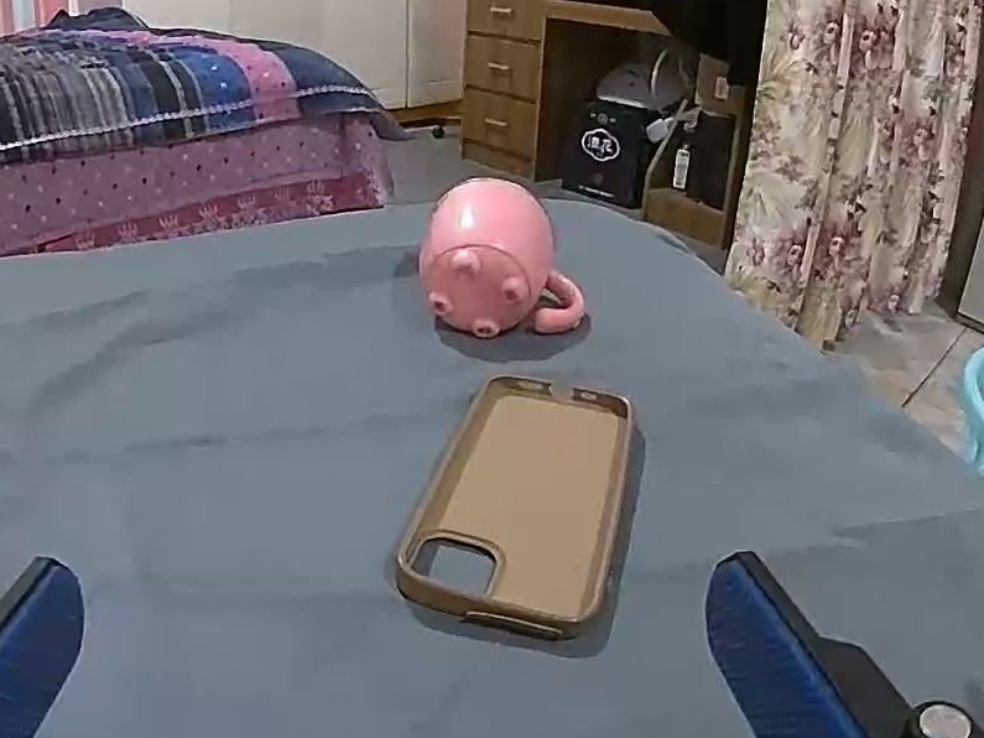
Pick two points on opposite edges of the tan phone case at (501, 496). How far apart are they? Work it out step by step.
Real size ≈ 8.5 cm
Opposite edges: (430, 478), (629, 531)
Size in the image = √((629 − 430)² + (531 − 478)²) = 206 px
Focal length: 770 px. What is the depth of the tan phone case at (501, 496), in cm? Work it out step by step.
Depth = focal length × real size / size in the image = 770 × 8.5 / 206 = 31.8 cm
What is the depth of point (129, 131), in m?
1.163
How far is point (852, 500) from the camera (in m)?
0.306
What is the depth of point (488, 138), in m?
2.648
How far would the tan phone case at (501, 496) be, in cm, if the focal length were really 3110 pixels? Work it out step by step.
Depth = focal length × real size / size in the image = 3110 × 8.5 / 206 = 128.3 cm
